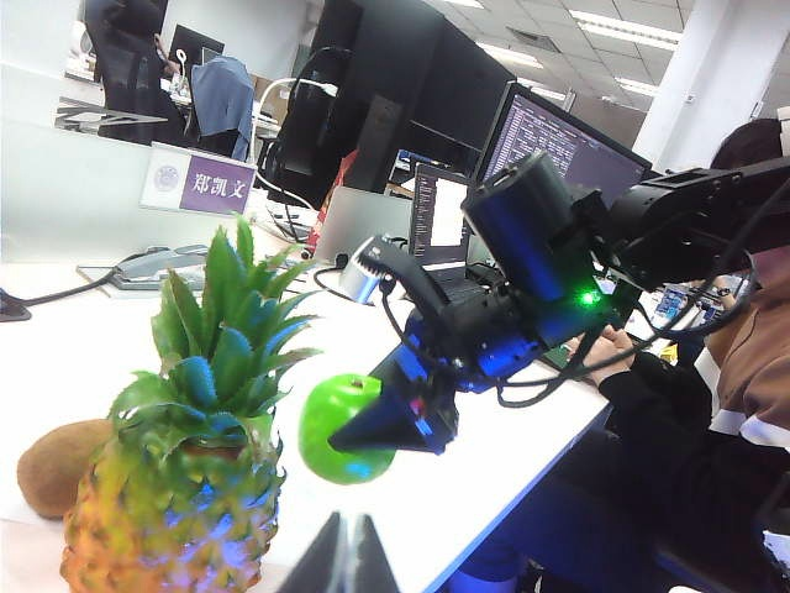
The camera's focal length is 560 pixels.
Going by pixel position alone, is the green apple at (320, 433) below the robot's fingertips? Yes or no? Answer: no
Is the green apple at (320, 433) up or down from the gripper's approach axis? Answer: down
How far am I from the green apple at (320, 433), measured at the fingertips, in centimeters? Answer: 28.8 cm
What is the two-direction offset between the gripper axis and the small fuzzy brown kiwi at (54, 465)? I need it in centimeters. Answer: 19.9 cm to the left / 16.8 cm down
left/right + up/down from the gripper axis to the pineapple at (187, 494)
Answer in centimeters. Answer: 9.0 cm to the left / 12.0 cm down
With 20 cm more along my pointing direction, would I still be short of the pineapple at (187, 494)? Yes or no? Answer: no
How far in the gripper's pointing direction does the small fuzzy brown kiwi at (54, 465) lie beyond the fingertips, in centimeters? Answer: 17.6 cm
